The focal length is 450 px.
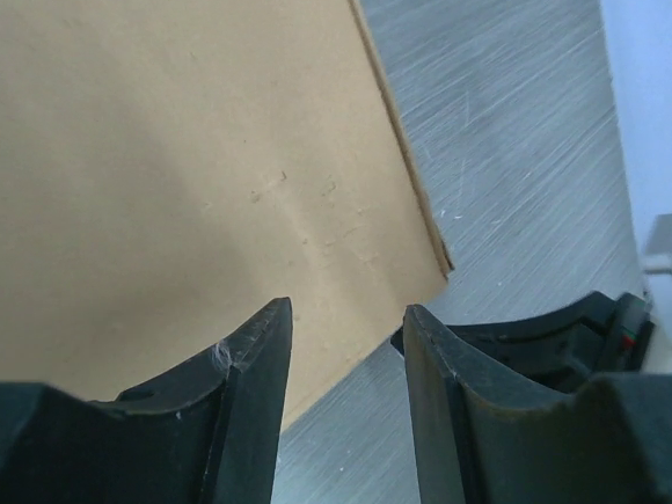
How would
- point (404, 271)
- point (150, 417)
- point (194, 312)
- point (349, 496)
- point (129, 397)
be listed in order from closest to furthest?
1. point (150, 417)
2. point (129, 397)
3. point (194, 312)
4. point (404, 271)
5. point (349, 496)

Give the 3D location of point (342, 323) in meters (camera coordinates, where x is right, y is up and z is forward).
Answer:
(0.003, -0.033, 0.208)

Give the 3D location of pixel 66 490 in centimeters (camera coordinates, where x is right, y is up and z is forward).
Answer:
(-2.3, -2.1, 4.0)

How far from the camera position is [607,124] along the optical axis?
46.7 centimetres

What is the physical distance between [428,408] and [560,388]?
11.7 cm

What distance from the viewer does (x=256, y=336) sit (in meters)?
0.110

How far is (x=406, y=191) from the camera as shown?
22.3cm

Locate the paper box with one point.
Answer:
(187, 159)

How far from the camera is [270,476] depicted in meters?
0.115

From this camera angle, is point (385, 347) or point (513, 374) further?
point (385, 347)

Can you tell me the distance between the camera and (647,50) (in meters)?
0.471

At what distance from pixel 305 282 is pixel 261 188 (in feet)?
0.144

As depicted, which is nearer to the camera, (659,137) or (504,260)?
(504,260)

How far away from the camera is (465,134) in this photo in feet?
1.094

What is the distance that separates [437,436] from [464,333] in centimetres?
16.8

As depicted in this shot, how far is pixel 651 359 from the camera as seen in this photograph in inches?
7.03

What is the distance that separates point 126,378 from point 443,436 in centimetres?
11.8

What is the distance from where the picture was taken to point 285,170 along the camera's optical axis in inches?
7.27
